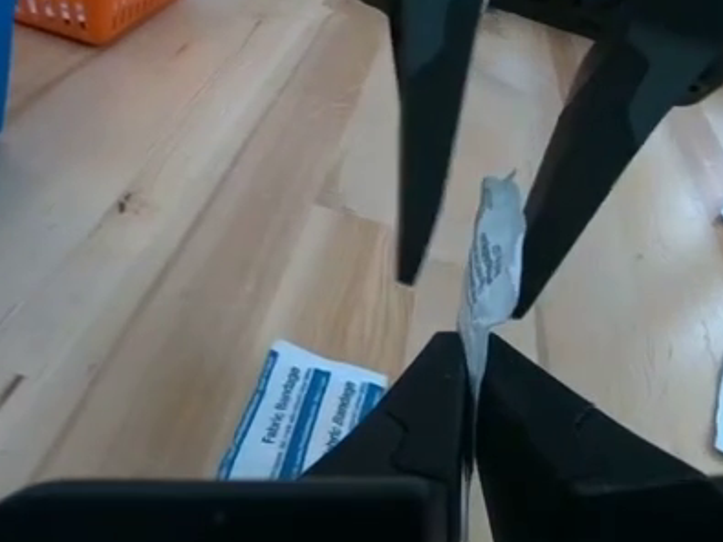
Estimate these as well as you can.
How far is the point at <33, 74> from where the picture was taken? About 10.1 in
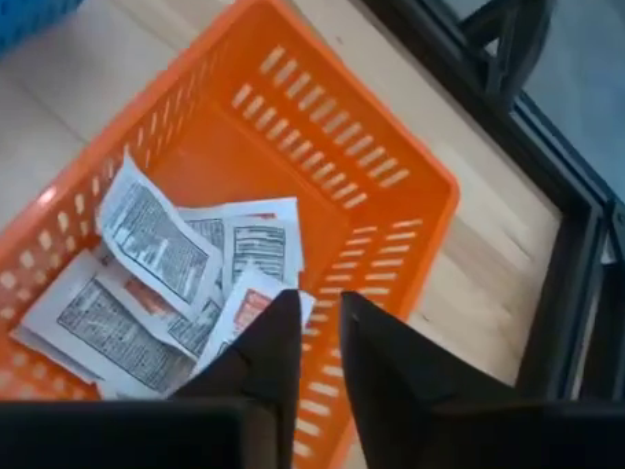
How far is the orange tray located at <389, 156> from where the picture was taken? About 7.4 in
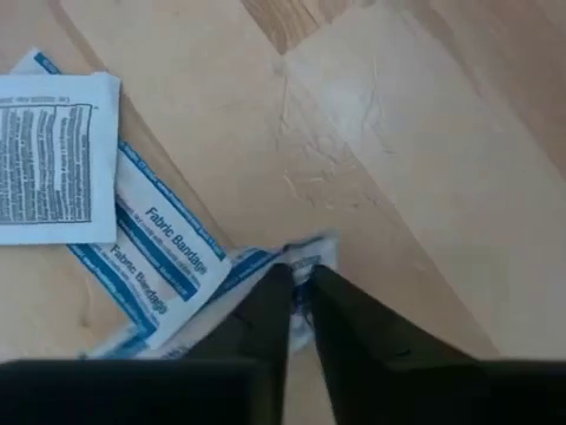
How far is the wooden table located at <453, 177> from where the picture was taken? About 3.7 in
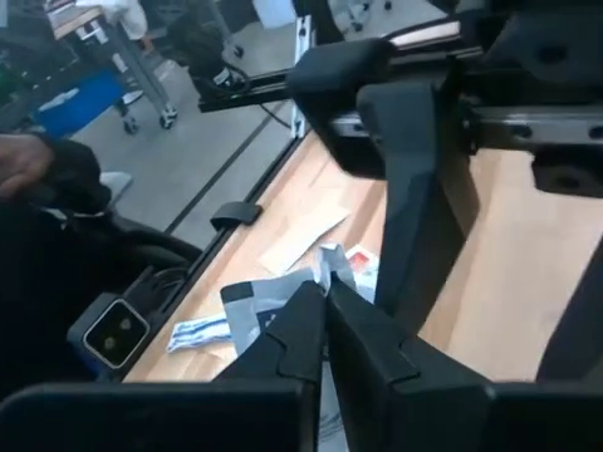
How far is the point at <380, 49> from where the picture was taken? About 5.4 in
